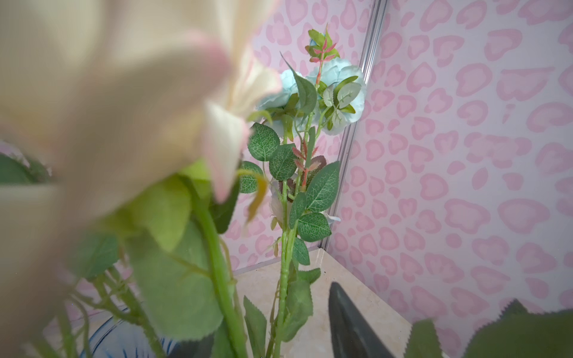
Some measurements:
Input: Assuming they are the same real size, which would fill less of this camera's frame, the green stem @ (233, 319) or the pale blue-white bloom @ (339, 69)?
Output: the pale blue-white bloom
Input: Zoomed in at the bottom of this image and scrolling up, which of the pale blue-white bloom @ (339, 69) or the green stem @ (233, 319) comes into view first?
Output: the green stem
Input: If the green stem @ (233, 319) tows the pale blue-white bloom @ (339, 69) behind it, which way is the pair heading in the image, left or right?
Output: left
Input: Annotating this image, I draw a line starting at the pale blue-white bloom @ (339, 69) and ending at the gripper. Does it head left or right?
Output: left
